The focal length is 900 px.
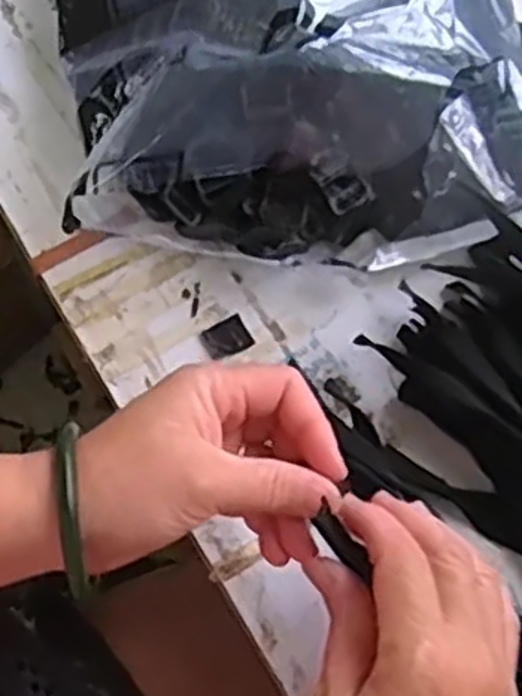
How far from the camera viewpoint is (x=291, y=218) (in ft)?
1.58

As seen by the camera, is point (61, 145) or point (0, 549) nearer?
point (0, 549)

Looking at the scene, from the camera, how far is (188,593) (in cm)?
51.1

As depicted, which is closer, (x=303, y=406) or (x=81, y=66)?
(x=303, y=406)

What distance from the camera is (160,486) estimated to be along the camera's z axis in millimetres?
346

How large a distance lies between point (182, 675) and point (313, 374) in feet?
0.57

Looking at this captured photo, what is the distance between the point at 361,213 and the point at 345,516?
18.4 centimetres

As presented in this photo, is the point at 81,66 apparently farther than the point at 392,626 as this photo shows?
Yes

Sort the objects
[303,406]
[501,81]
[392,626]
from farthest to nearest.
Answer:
[501,81], [303,406], [392,626]

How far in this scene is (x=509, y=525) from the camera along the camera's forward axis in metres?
0.45

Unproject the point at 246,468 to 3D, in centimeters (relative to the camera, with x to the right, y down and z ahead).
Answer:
(-0.6, 4.8, 36.3)

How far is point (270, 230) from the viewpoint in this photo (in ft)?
1.56

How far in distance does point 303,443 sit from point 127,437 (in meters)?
0.07

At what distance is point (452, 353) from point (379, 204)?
3.85 inches

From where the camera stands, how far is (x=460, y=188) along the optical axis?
1.549 ft

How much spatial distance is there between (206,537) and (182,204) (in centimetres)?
17.1

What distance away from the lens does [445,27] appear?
1.461ft

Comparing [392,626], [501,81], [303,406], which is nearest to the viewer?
[392,626]

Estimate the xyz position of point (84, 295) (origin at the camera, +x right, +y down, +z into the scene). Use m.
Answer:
(-0.095, -0.028, 0.480)

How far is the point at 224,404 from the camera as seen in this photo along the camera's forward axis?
0.37 metres

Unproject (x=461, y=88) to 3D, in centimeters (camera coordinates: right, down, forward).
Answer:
(10.5, -13.6, 46.7)

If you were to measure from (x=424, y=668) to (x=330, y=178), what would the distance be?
0.26 m

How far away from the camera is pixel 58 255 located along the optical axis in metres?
0.49
